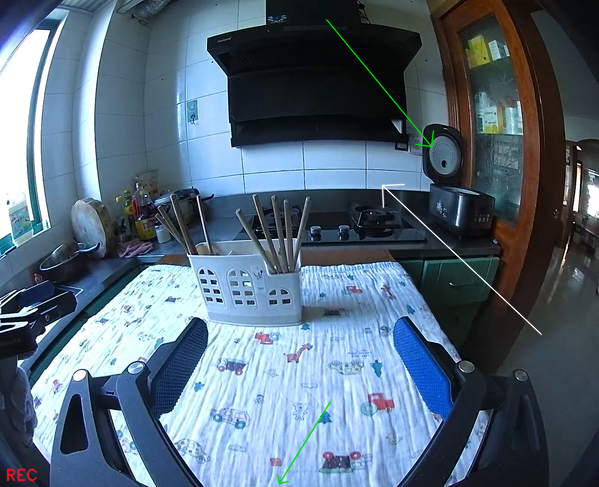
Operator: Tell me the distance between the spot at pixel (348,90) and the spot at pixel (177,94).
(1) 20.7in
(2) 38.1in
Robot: (2) 38.1in
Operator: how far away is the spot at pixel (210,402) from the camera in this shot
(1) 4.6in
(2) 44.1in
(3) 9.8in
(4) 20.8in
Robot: (3) 9.8in
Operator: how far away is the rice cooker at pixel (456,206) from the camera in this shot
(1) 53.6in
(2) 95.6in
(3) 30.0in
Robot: (3) 30.0in
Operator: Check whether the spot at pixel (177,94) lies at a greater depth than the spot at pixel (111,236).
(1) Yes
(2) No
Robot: (1) Yes
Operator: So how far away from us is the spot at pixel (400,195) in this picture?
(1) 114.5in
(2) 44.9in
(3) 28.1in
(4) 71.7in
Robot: (2) 44.9in
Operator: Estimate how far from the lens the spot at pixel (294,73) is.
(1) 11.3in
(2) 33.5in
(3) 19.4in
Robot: (2) 33.5in
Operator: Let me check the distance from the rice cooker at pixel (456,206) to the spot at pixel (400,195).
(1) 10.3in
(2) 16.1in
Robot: (2) 16.1in
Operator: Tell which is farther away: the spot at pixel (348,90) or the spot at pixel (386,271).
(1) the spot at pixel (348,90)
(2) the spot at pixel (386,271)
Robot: (1) the spot at pixel (348,90)
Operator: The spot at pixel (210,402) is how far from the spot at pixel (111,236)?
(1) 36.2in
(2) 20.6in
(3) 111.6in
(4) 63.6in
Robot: (1) 36.2in
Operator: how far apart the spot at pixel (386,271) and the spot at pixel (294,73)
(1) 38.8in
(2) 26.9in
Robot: (1) 38.8in
